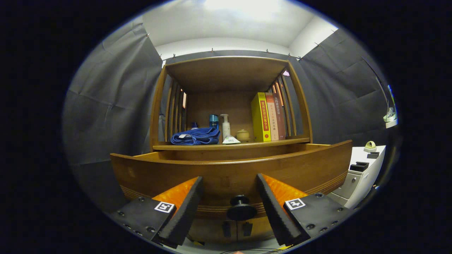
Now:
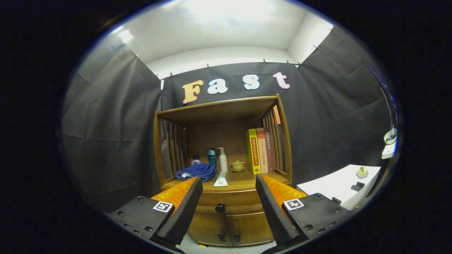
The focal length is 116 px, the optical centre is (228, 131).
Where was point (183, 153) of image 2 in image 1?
[182, 117]
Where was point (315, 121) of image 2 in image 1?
[314, 108]
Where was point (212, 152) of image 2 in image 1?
[215, 118]
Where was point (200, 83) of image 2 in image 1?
hidden
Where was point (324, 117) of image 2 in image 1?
[323, 105]
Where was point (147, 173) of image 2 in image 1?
[136, 149]
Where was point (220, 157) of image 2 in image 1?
[223, 125]
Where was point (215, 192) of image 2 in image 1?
[225, 148]
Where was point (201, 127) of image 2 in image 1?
[204, 96]
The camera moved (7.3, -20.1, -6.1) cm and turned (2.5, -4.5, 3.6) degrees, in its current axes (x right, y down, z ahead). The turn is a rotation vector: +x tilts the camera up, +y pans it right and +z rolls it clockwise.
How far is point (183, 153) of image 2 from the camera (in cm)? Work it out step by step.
Same point in image 1: (182, 117)
Lens distortion: too large to triangulate
Estimated depth ≈ 72.3 cm
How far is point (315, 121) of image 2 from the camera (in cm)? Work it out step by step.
Same point in image 1: (314, 108)
Lens distortion: too large to triangulate
Estimated depth ≈ 108.1 cm
